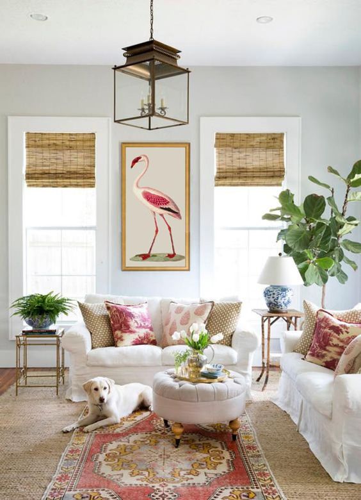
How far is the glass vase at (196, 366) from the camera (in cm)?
361.9
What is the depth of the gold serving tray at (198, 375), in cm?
355.1
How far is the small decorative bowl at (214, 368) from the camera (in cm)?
362.3
